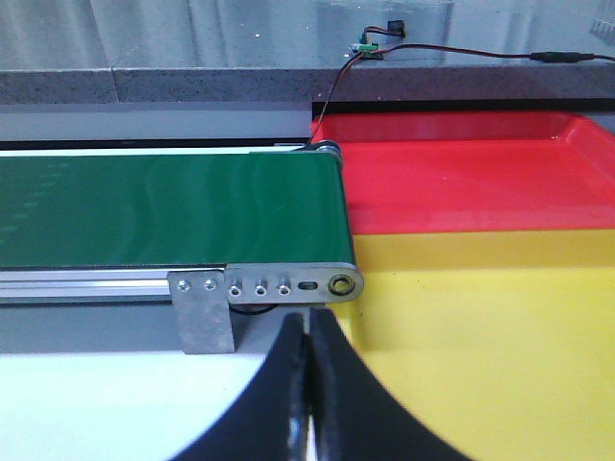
Find the distance between the red tray near (461, 172) and the yellow tray near (480, 336). Report lengths in centimetres. Answer in a sentence.
Measured point to point, the red tray near (461, 172) and the yellow tray near (480, 336) are 24.0 cm apart.
From the camera, how far is the point at (467, 253), in centimetres? Tell me briefly.
The depth of the point at (467, 253) is 37.2 cm.
In three-dimensional space, how far apart are the point at (20, 171) and the point at (268, 109), in centimetres? Answer in a sentence.
Taking depth into account, the point at (20, 171) and the point at (268, 109) are 27.9 cm apart.
Is the separation between the red tray near (461, 172) and the camera under 30 cm?
no
i need the depth for the point at (177, 67)
Report lengths in centimetres. Answer in a sentence.
The distance between the lens and the point at (177, 67) is 52.8 cm.
From the camera, how far is the yellow tray near (480, 336), in centimetres? Answer in a sentence.
From where the picture was taken, the yellow tray near (480, 336) is about 31.7 cm away.
Find the distance between the point at (234, 130) and the camera. Report lengths in centimetres. Tell me briefly.
The depth of the point at (234, 130) is 58.5 cm.
